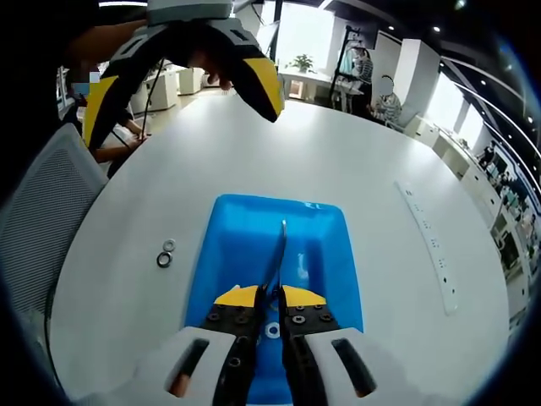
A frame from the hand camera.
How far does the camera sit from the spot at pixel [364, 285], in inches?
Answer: about 6.6 inches
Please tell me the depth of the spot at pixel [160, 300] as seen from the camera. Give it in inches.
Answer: about 5.2 inches
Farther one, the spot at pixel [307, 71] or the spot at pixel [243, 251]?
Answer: the spot at pixel [307, 71]
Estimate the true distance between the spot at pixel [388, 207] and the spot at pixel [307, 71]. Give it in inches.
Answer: about 117.6 inches
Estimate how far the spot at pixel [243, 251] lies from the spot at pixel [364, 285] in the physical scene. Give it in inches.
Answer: about 5.6 inches
